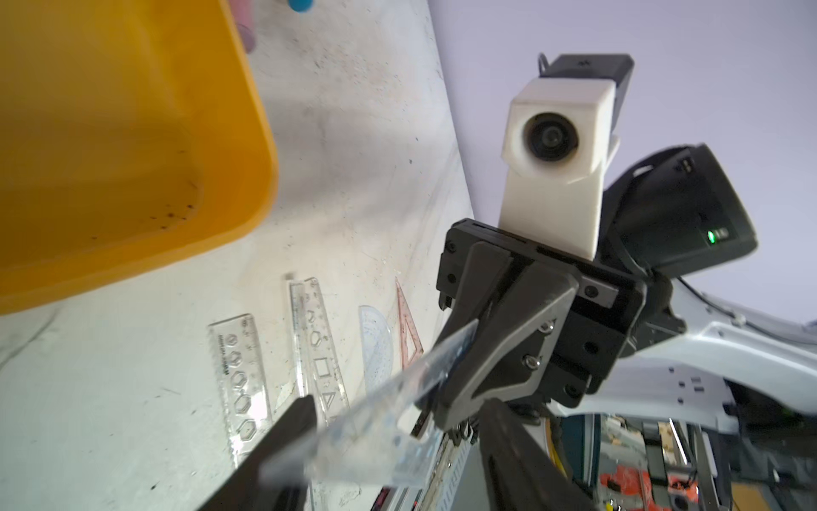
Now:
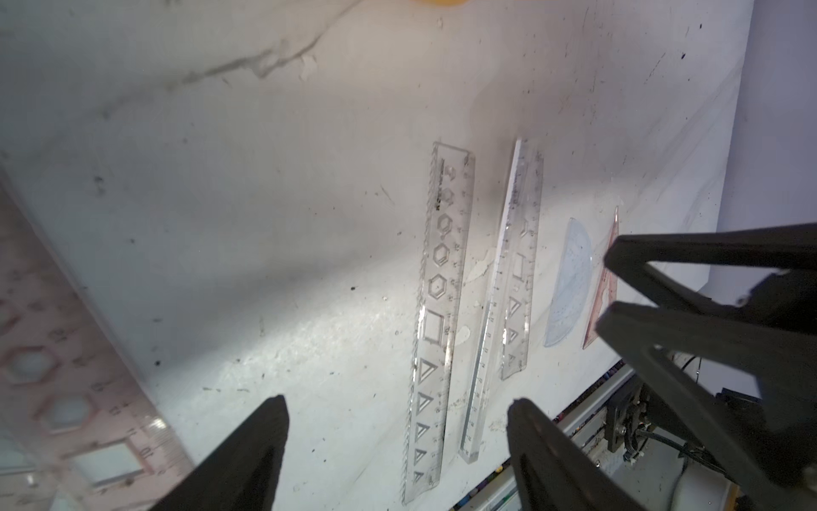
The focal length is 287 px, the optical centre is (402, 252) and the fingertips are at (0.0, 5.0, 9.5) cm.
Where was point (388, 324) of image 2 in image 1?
[203, 492]
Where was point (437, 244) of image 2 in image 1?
[236, 398]
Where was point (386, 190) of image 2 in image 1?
[167, 388]
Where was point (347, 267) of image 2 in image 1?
[142, 473]
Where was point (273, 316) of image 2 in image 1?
out of view
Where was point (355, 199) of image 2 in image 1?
[134, 414]
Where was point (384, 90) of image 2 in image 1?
[142, 315]
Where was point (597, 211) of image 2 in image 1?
[380, 289]
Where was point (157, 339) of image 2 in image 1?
out of view
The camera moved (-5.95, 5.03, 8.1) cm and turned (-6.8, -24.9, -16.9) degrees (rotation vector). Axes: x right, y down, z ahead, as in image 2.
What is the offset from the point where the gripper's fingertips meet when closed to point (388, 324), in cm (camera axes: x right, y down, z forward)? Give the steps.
In image 1: (203, 492)
Lens distortion: small
With the camera's turn undone = (203, 492) rotated by (6.8, 24.9, 16.9) degrees = (319, 367)
Disparity in x = 319 − 388 = -69 px
Pixels from centre = 319 − 402 = -83 px
Depth = (focal length × move right − pixels from centre × move ahead) ÷ disparity = (287 × (-5.95) − (-83) × 8.1) ÷ (-69) = (-1707.65 − (-672.3)) ÷ (-69) = -1035.35 ÷ (-69) = 15.0 cm
Right of the camera ≈ -0.7 cm
Down from the camera ≈ 3.6 cm
From the fingertips = (right, down, depth) − fingertips = (-0.7, 3.6, 15.0) − (0.0, 5.0, 9.5) = (-0.7, -1.4, 5.5) cm
Is that point where the fingertips would close? no
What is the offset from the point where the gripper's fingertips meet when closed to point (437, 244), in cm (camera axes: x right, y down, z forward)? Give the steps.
In image 1: (236, 398)
Lens distortion: small
With the camera's turn undone = (236, 398) rotated by (6.8, 24.9, 16.9) degrees = (355, 312)
Disparity in x = 355 − 437 = -82 px
Pixels from centre = 355 − 402 = -47 px
Depth = (focal length × move right − pixels from centre × move ahead) ÷ disparity = (287 × (-5.95) − (-47) × 8.1) ÷ (-82) = (-1707.65 − (-380.7)) ÷ (-82) = -1326.95 ÷ (-82) = 16.2 cm
Right of the camera = (x − centre x) × depth ÷ focal length = (437 − 402) × 16.2 ÷ 287 = 2.0 cm
Down from the camera = (y − centre y) × depth ÷ focal length = (244 − 252) × 16.2 ÷ 287 = -0.5 cm
From the fingertips = (right, down, depth) − fingertips = (2.0, -0.5, 16.2) − (0.0, 5.0, 9.5) = (2.0, -5.5, 6.7) cm
Is that point where the fingertips would close? no
